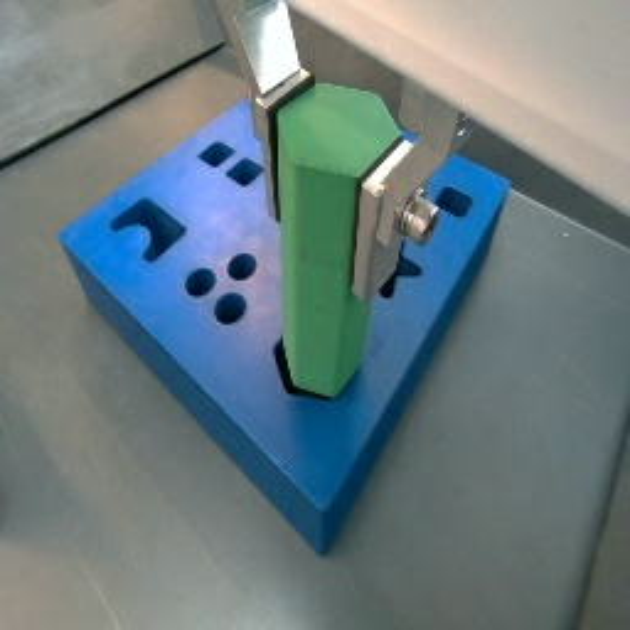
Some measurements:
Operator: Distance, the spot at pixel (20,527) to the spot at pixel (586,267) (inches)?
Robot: roughly 16 inches
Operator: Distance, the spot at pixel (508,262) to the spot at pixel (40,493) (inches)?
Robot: roughly 14 inches
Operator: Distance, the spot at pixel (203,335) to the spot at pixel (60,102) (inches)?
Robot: roughly 14 inches
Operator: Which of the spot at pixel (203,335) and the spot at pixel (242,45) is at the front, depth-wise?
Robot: the spot at pixel (242,45)
